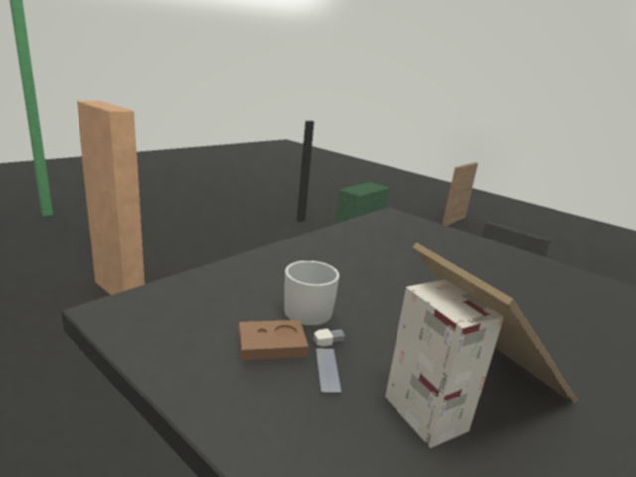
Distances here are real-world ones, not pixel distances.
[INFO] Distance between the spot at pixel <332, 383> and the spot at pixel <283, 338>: 0.076 metres
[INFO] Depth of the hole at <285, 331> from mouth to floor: 0.004 metres
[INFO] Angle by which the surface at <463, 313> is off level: 0°
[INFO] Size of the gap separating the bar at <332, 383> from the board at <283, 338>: 0.010 metres
